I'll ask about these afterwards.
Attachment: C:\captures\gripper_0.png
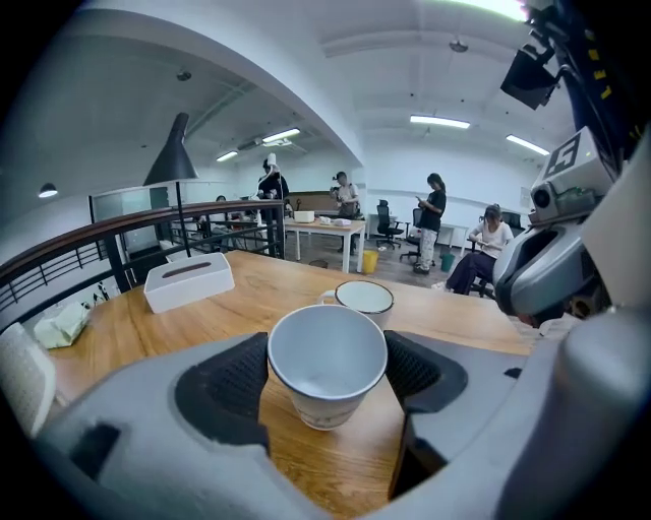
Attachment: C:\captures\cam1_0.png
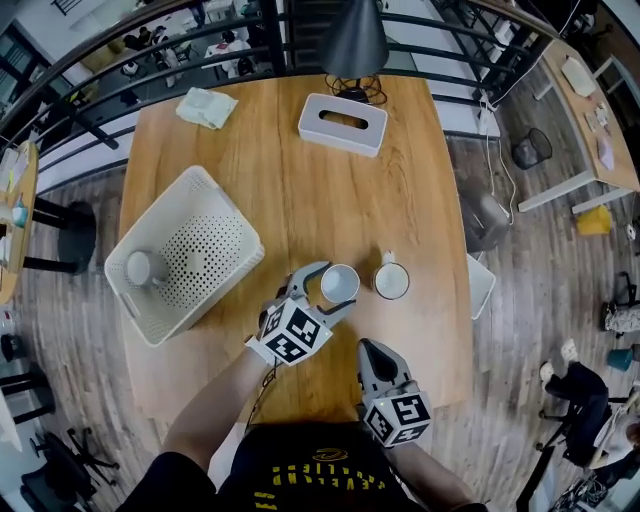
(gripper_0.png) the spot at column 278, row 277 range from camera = 43 centimetres
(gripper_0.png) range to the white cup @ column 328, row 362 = 10 centimetres
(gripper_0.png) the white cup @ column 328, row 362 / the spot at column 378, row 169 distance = 470 centimetres
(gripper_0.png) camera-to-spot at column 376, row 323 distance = 16 centimetres
